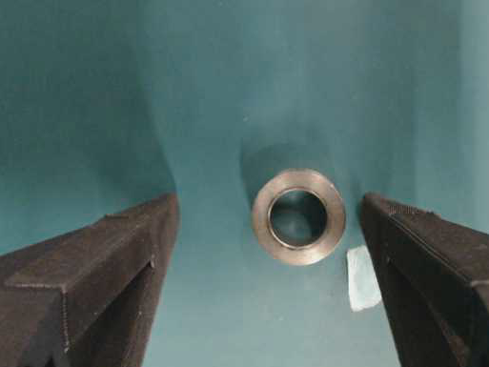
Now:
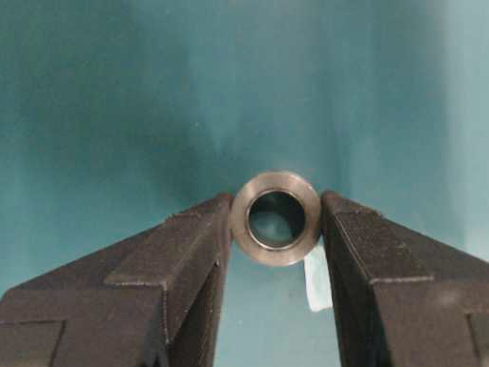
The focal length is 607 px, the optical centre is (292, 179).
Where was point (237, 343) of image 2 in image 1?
[270, 341]
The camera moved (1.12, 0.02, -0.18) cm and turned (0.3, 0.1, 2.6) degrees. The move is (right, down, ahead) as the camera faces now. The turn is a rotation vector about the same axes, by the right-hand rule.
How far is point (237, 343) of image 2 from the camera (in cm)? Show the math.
Same point in image 1: (270, 341)
Lens distortion: small
Without the rotation = (270, 341) rotated by (-0.3, -0.1, -2.6) degrees = (276, 345)
Disparity in x = 276 - 237 = 39 px
Pixels from centre = 276 - 292 = -16 px
Depth = (focal length · move right - pixels from centre · move ahead) / disparity = (607 · 1.12 - (-16) · (-0.18)) / 39 = (679.84 - 2.88) / 39 = 676.96 / 39 = 17.4 cm
